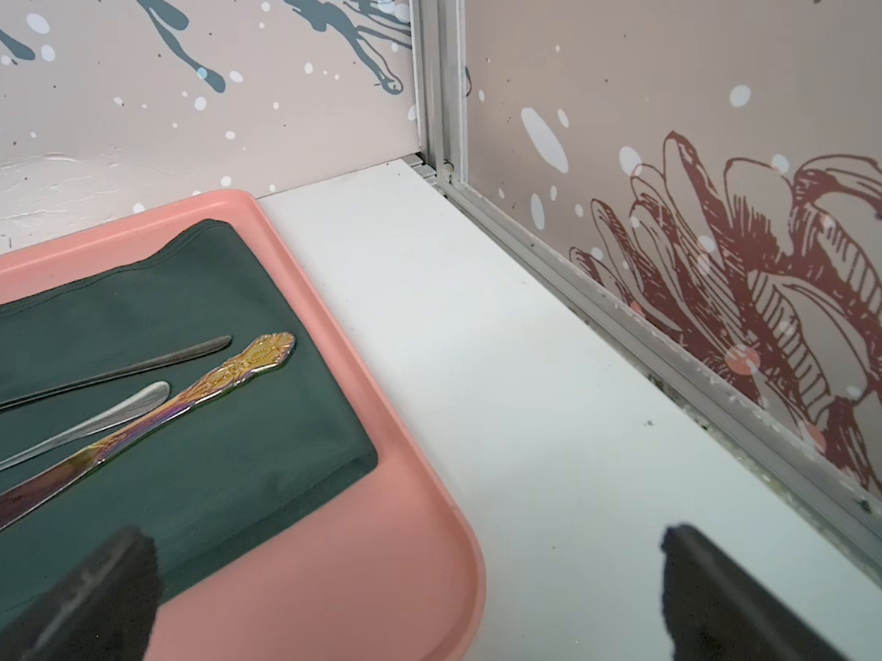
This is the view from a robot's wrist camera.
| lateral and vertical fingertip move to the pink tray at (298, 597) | Left 4.0 centimetres; down 11.1 centimetres |
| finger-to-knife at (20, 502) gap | 22.9 centimetres |
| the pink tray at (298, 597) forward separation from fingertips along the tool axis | 6.1 centimetres |
